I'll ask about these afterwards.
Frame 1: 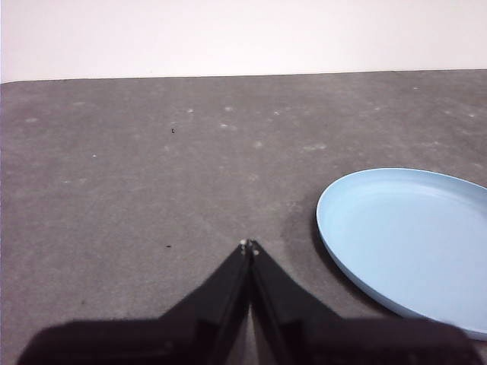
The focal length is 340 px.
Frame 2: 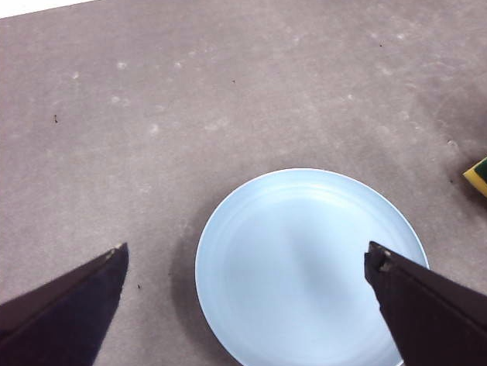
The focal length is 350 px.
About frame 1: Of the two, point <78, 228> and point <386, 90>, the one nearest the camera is point <78, 228>.
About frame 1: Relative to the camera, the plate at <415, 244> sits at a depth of 30.8 cm.
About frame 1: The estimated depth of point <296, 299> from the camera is 8.7 cm.
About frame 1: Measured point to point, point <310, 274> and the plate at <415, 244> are 10.3 cm apart.
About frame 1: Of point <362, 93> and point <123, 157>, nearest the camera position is point <123, 157>.
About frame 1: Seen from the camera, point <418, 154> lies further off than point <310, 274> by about 19.2 cm.
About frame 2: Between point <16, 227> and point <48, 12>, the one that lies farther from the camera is point <48, 12>.
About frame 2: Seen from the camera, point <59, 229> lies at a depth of 36.8 cm.
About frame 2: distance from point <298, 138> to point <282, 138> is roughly 1.9 cm
